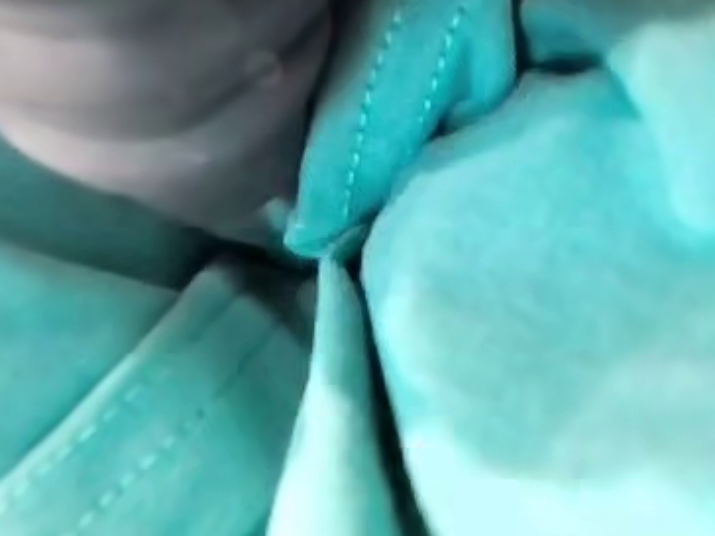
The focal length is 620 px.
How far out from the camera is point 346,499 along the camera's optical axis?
0.065 metres

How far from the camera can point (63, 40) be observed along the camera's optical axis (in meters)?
0.078

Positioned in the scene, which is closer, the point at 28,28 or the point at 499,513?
the point at 499,513

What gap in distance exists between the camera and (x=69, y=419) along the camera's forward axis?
0.266 ft

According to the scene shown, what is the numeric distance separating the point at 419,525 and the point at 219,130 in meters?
0.054

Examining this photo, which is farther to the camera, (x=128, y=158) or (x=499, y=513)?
(x=128, y=158)

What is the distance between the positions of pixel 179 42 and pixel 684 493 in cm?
7.3

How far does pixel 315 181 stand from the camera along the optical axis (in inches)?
3.09

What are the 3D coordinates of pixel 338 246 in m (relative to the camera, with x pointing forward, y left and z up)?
(0.077, 0.002, 0.003)

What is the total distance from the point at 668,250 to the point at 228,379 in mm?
53

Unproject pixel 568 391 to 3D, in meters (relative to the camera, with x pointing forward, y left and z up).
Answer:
(0.055, -0.019, -0.011)

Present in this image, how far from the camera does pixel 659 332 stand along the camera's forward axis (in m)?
0.060

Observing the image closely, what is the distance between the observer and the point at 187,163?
83 millimetres

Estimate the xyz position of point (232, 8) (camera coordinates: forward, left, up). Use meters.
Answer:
(0.079, 0.016, 0.033)

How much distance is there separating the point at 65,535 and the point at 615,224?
7.4 centimetres

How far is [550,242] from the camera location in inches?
2.66

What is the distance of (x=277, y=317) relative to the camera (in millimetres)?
80

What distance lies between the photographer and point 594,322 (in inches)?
2.40

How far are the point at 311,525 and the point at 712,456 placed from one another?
40 mm

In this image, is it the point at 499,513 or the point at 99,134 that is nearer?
the point at 499,513

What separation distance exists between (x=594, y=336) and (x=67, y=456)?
2.46 inches
